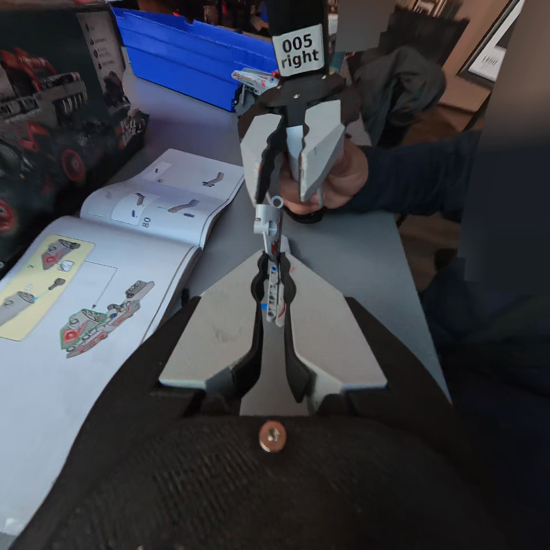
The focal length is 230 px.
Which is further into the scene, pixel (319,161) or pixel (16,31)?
Pixel (16,31).
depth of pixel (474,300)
Around 0.221 metres.
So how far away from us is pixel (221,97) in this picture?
Around 0.480 metres.
